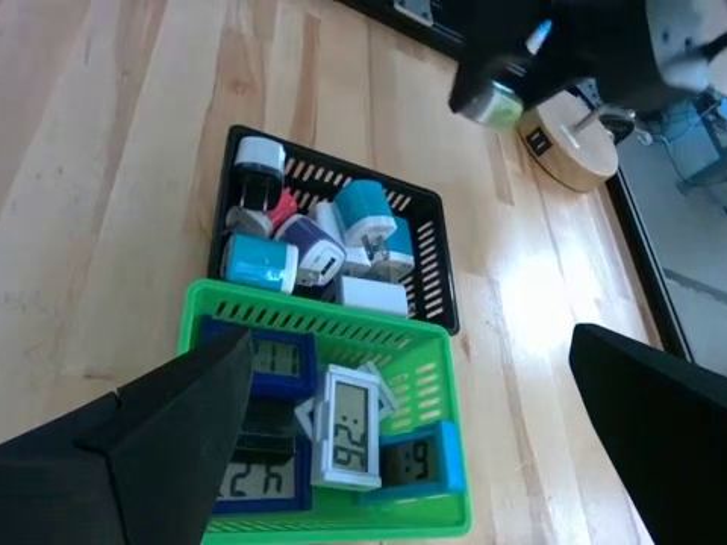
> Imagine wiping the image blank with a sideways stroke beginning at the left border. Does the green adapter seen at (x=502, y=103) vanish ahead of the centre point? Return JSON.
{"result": "no"}
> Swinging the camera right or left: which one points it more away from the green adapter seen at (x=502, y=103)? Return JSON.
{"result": "left"}
